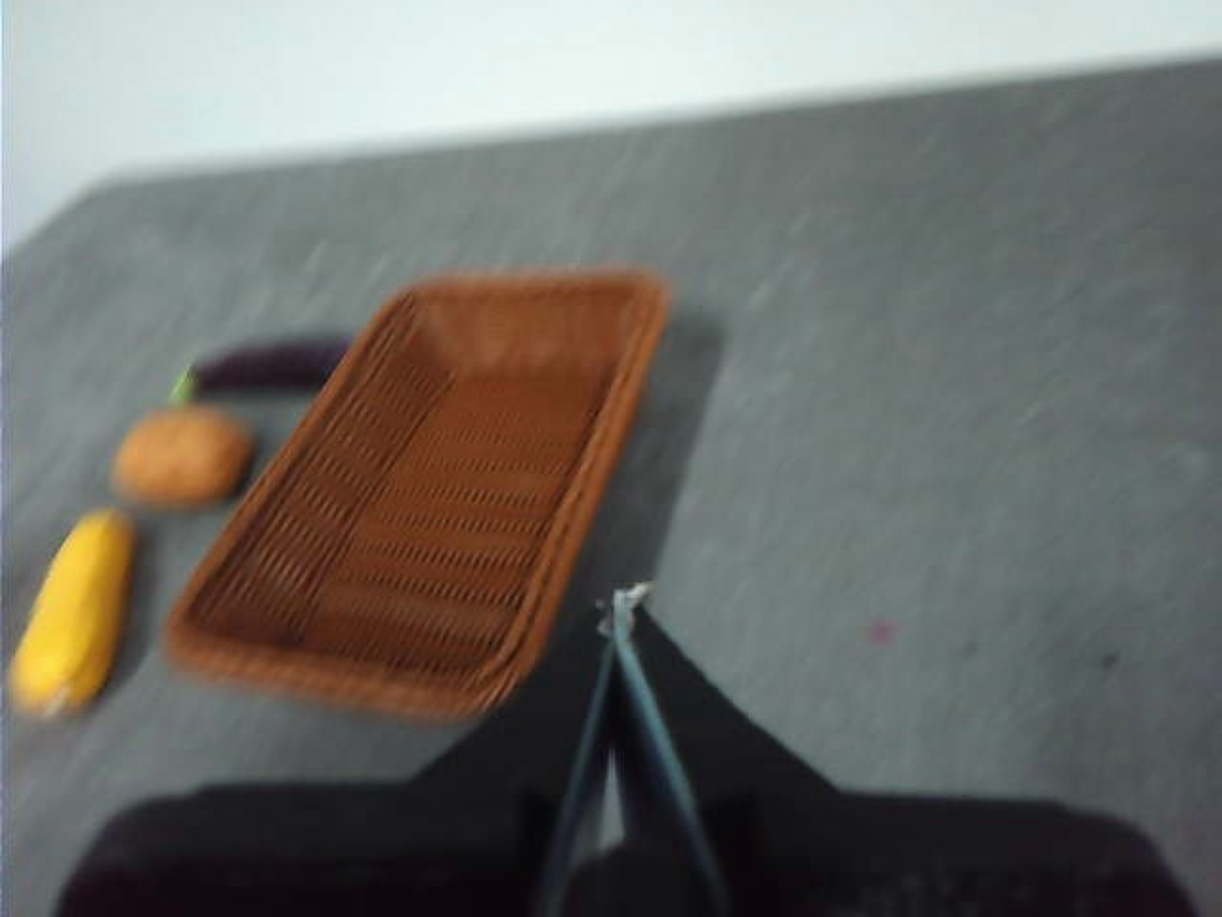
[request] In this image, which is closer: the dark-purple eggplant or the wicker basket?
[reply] the wicker basket
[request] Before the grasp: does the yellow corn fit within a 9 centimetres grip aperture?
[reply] yes
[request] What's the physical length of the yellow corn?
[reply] approximately 12.5 centimetres
